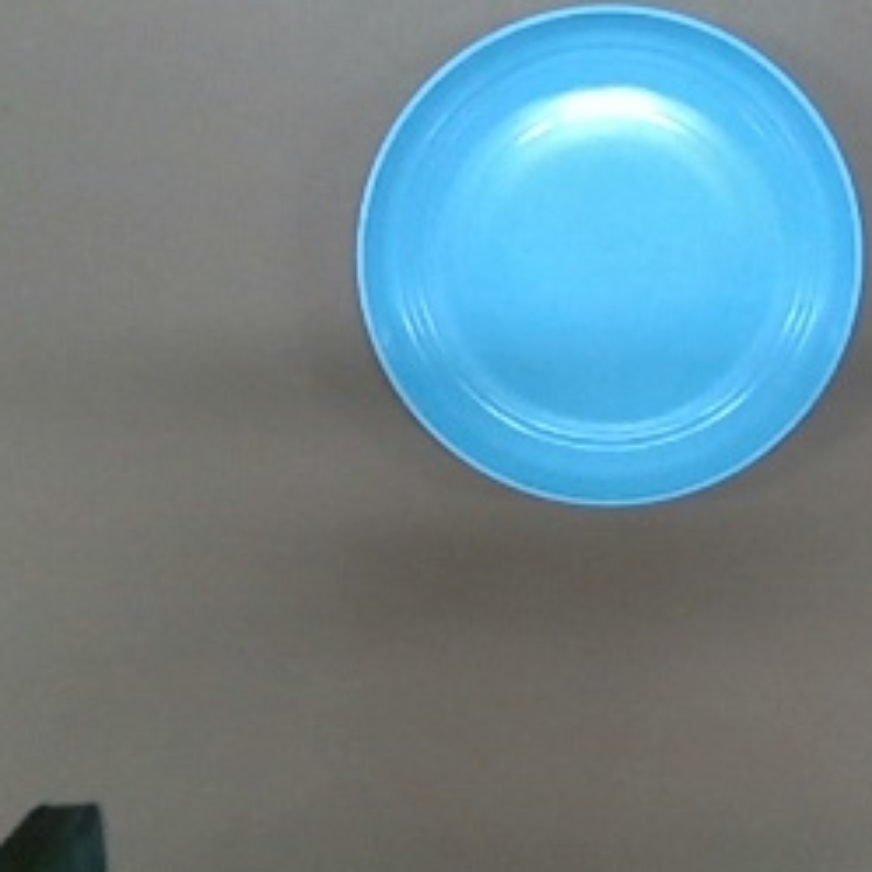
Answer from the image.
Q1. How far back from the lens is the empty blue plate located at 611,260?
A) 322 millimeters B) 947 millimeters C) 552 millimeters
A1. C

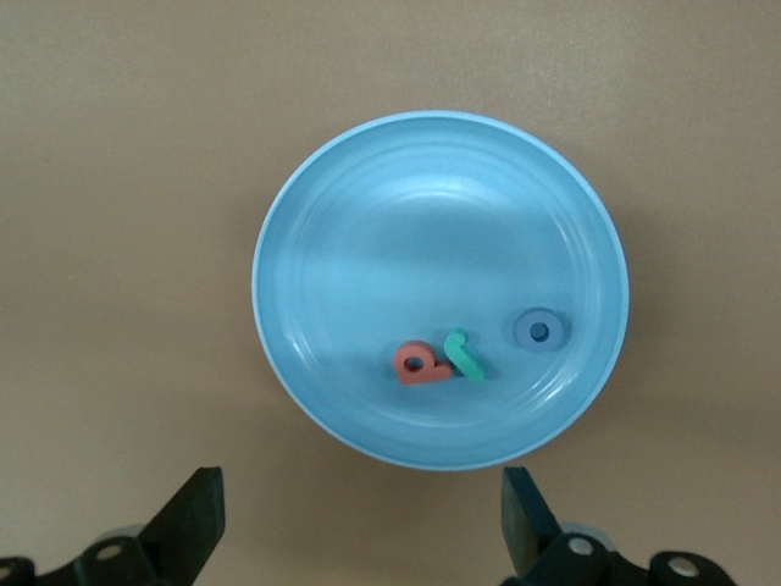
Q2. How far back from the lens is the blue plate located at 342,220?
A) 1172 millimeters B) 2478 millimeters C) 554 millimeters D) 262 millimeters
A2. D

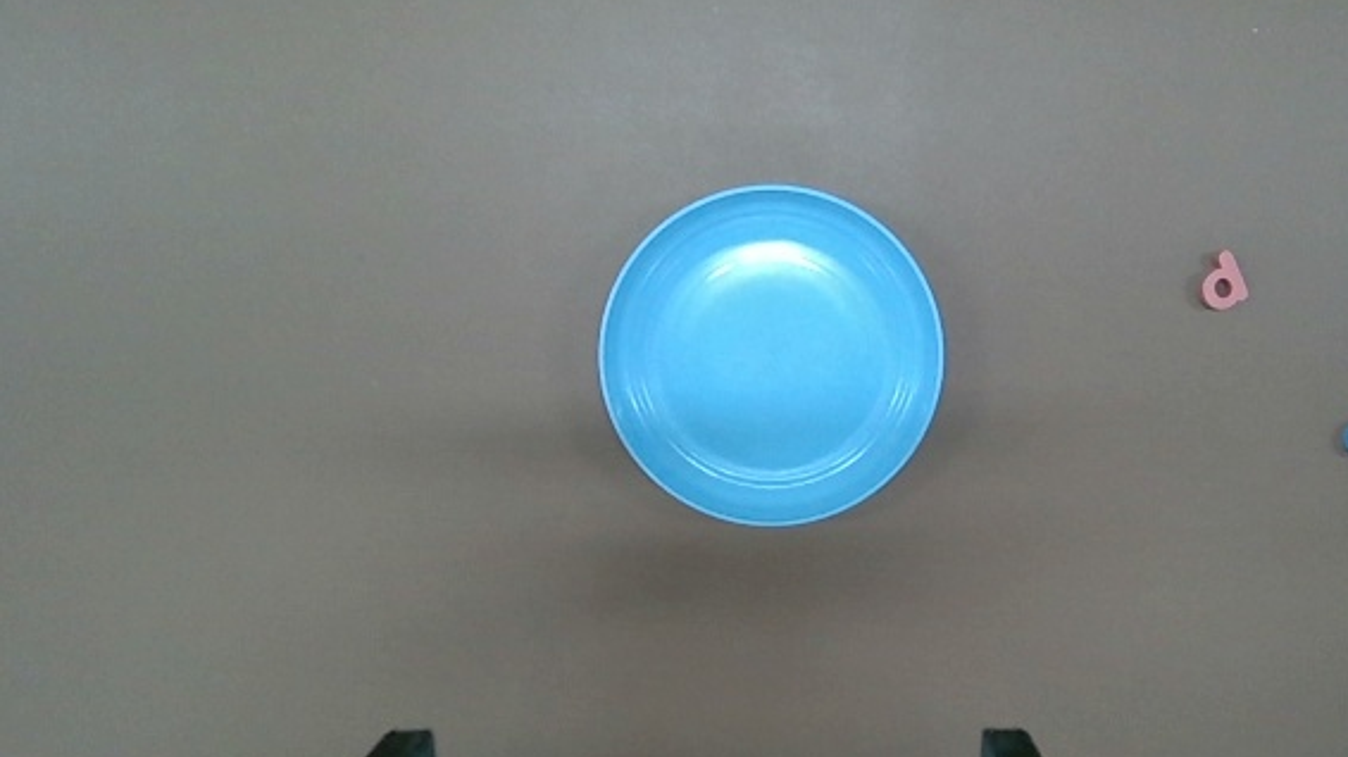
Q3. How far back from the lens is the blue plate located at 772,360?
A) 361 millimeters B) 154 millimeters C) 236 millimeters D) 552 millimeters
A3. D

